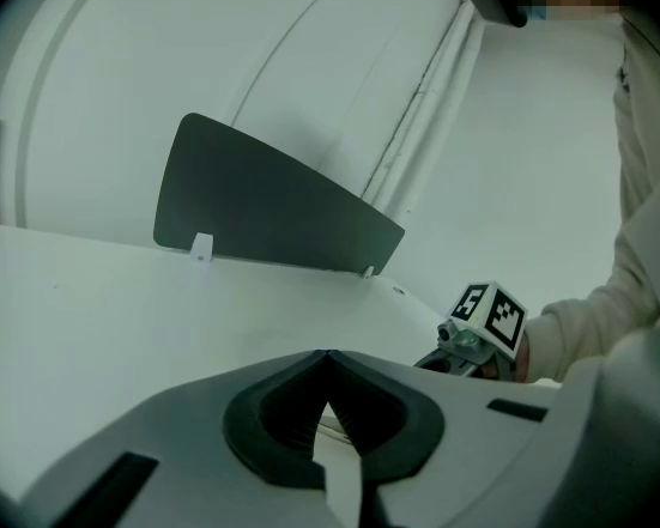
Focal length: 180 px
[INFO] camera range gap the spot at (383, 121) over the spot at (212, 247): 0.235 m
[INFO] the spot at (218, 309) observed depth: 0.257 m
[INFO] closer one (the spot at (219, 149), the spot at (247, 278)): the spot at (219, 149)
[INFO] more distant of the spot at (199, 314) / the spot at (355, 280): the spot at (355, 280)
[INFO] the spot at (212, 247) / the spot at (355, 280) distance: 0.483 m
